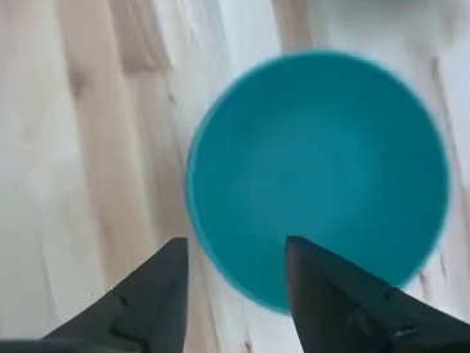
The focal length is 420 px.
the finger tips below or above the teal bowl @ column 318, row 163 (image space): below
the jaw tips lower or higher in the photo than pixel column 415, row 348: higher
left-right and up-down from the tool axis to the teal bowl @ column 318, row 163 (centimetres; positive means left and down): -7.4, 3.4
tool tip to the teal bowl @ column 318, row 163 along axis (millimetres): 178
